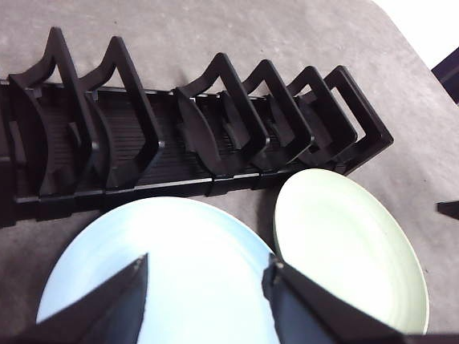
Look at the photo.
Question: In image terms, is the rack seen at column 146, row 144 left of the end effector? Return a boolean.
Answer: True

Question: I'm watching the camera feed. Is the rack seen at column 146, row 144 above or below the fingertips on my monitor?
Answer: The rack seen at column 146, row 144 appears above the fingertips in the photo.

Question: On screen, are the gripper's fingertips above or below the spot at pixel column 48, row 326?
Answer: The gripper's fingertips appear above the spot at pixel column 48, row 326 in the picture.

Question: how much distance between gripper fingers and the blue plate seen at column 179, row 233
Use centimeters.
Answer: The blue plate seen at column 179, row 233 is 18.2 cm away.

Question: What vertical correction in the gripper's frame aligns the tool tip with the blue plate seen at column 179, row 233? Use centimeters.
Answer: Move 6.7 cm down.

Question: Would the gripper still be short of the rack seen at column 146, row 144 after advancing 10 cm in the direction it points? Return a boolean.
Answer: True

